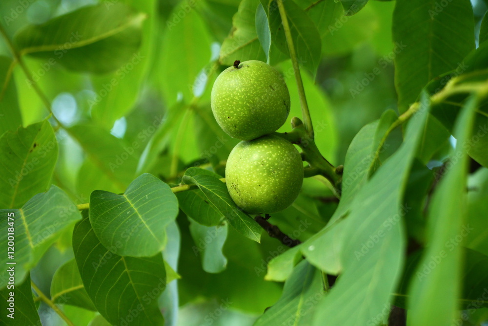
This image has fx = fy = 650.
the green walnut at (250, 100) width estimate: 0.045 m
the green leaf at (351, 185) vs the brown twig at (275, 231) farther: the brown twig
the small stem on walnut at (313, 155) long side: 0.053 m
Distance (the small stem on walnut at (313, 155), the brown twig at (275, 231)): 0.060 m
